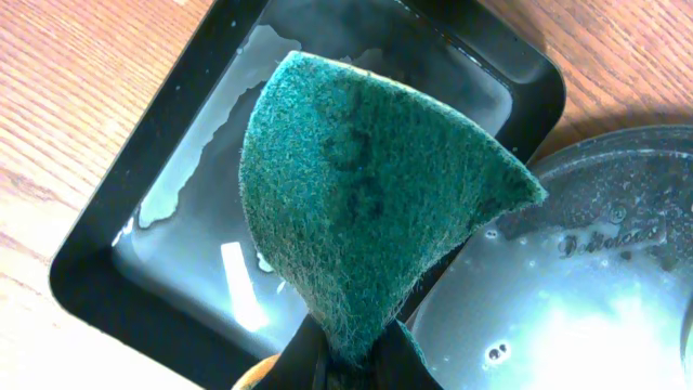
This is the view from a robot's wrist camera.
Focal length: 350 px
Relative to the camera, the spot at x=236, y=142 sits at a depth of 9 inches.
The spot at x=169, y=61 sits 9 inches from the camera.
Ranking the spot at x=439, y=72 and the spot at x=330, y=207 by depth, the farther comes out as the spot at x=439, y=72.
